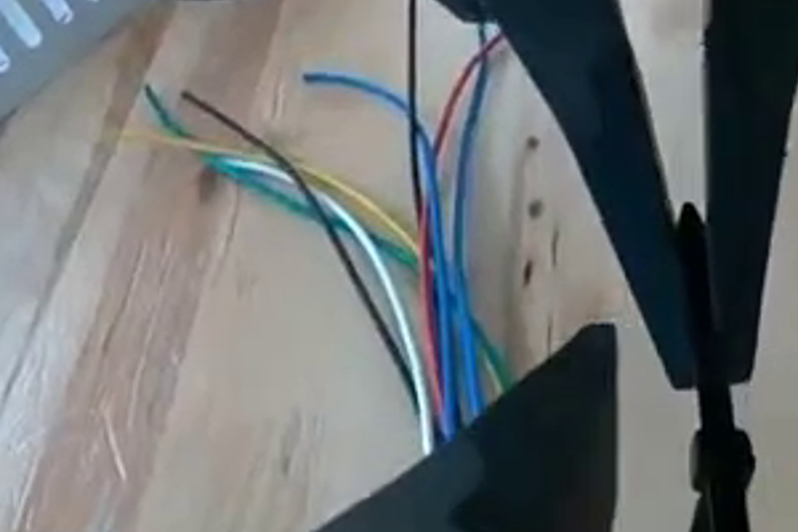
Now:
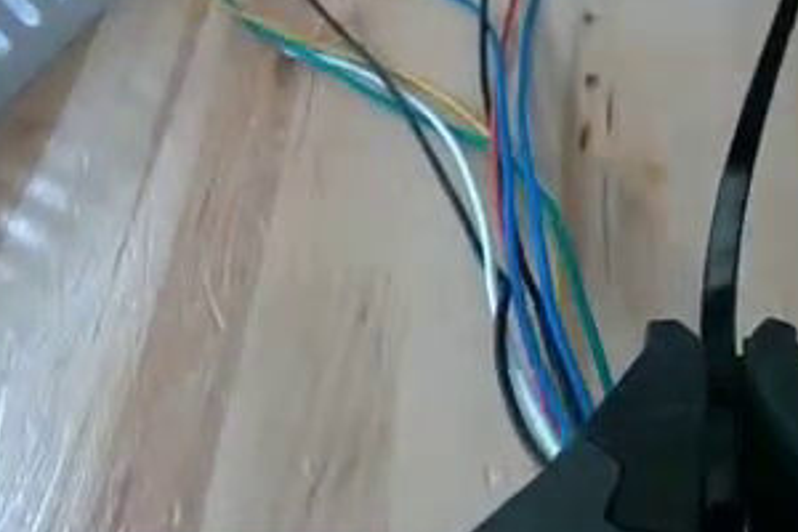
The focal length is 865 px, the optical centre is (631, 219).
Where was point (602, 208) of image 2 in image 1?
[546, 348]
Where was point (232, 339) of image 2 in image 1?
[134, 487]
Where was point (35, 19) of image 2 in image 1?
out of view
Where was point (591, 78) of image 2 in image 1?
[535, 205]
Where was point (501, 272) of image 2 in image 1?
[437, 417]
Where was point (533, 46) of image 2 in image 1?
[475, 170]
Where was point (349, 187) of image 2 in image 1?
[274, 316]
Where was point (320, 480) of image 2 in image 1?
out of view
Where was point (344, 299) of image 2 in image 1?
[263, 443]
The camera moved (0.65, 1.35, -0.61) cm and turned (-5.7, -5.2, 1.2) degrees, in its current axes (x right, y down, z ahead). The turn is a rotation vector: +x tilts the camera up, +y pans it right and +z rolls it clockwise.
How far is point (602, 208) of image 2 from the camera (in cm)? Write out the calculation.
Same point in image 1: (546, 348)
Lens distortion: small
Without the rotation = (546, 348) rotated by (5.7, 5.2, -1.2) degrees = (627, 261)
Shift in y = 261 − 208 = 53 px
Pixels from centre = 261 − 219 = 42 px
Depth = (focal length × move down − pixels from centre × move ahead) ÷ shift = (865 × 1.35 − 42 × (-0.61)) ÷ 53 = (1167.75 − (-25.62)) ÷ 53 = 1193.37 ÷ 53 = 22.5 cm
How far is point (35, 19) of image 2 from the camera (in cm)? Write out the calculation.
Same point in image 1: out of view, so can't triangulate
Estimated depth ≈ 30.0 cm
